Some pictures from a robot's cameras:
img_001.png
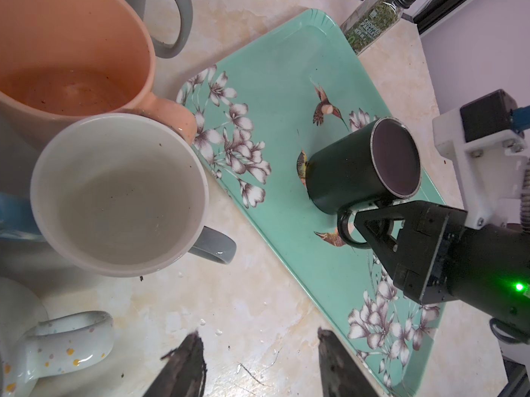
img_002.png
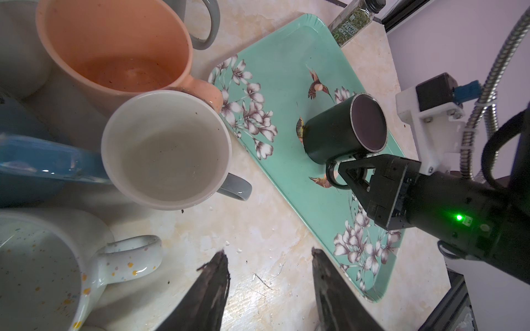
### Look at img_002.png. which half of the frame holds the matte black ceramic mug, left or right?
right

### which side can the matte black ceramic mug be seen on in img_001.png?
right

